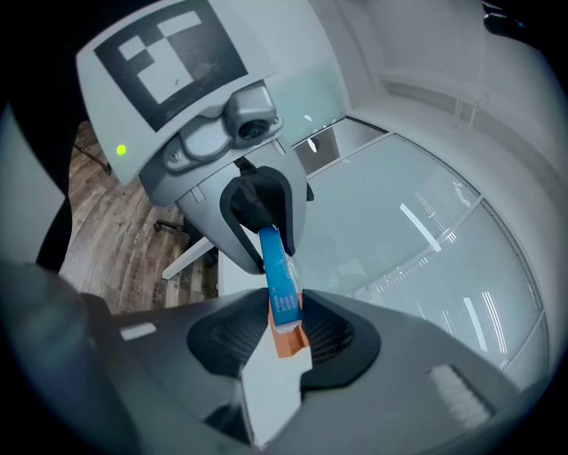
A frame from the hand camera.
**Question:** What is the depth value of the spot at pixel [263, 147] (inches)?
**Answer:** 4.0 in

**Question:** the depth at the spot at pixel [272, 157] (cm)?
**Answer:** 10.7 cm

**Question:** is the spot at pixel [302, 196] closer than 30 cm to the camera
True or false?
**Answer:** true

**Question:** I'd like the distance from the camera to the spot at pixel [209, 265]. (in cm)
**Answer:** 114.2 cm

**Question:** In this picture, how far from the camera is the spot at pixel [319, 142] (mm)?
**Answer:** 1832 mm

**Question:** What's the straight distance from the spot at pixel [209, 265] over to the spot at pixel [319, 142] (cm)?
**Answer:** 218.1 cm

